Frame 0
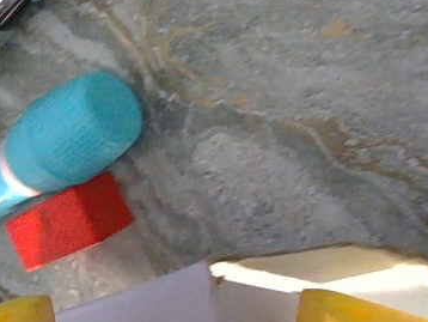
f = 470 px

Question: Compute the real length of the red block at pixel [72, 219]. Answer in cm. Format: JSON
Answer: {"estimate_cm": 6.7}

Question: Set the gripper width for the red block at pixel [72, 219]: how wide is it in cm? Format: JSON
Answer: {"estimate_cm": 2.9}

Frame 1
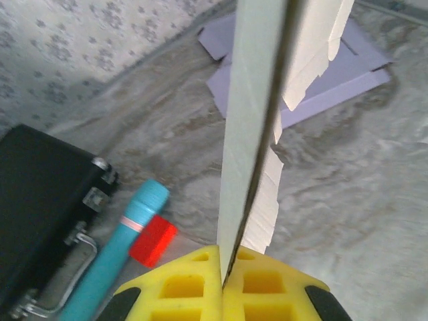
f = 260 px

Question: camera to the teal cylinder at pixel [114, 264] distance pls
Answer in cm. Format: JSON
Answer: {"estimate_cm": 32.7}

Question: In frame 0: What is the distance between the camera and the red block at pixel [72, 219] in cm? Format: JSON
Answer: {"estimate_cm": 22.4}

